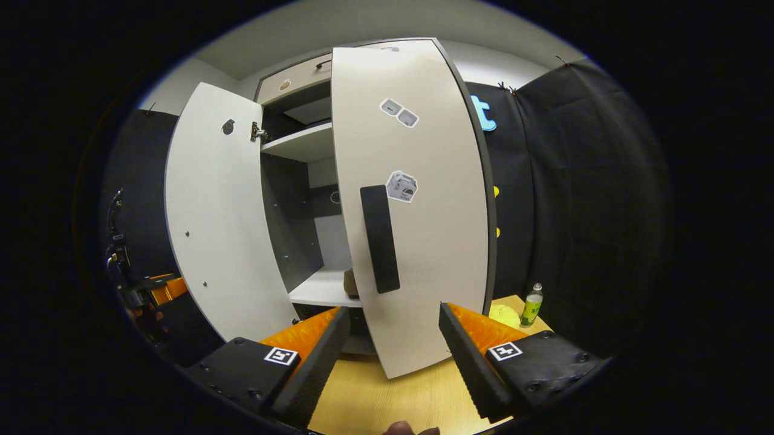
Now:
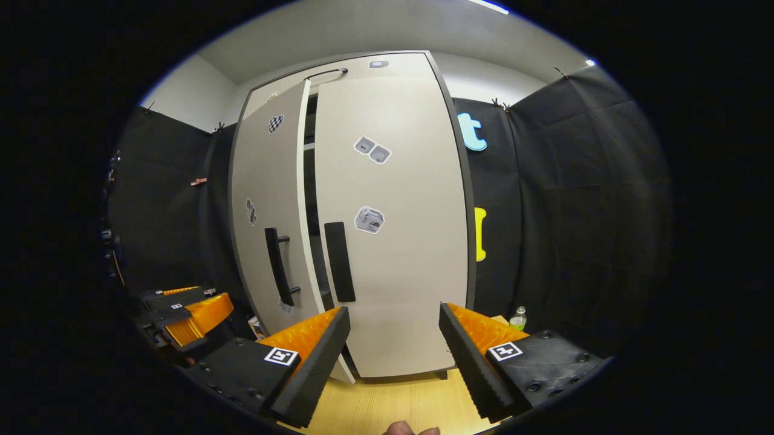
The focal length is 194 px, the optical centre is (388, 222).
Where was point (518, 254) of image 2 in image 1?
[531, 233]
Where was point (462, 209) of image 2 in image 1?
[481, 184]
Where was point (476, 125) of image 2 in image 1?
[485, 107]
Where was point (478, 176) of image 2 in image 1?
[491, 154]
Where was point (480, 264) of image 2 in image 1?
[498, 240]
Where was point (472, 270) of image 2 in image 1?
[494, 240]
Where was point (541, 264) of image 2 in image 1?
[554, 243]
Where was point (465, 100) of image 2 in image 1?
[473, 83]
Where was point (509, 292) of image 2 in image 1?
[523, 272]
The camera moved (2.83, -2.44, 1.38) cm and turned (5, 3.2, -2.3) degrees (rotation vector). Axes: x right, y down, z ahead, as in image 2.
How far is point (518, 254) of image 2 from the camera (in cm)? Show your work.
Same point in image 1: (531, 233)
Lens distortion: too large to triangulate
Depth ≈ 97.8 cm
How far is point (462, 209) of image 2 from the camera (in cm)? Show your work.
Same point in image 1: (481, 184)
Lens distortion: too large to triangulate
Depth ≈ 32.3 cm
